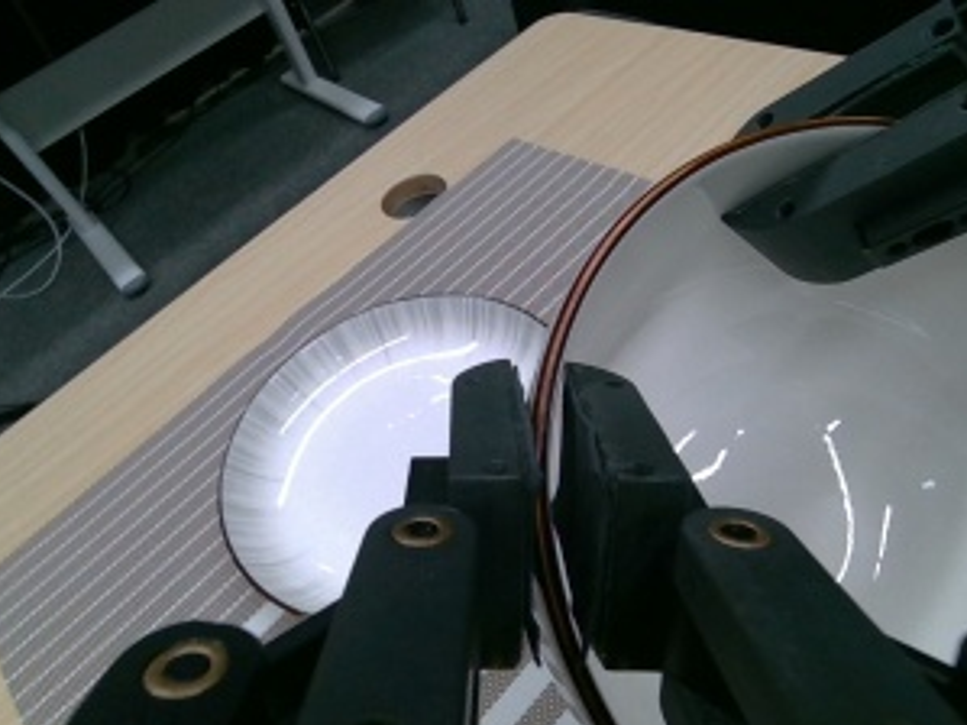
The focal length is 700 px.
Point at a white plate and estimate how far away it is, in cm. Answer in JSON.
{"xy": [347, 412], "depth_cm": 37.9}
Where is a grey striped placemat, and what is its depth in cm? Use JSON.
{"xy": [124, 571], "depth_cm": 36.4}
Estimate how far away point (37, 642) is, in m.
0.352
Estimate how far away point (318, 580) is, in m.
0.313
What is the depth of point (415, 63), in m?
2.090
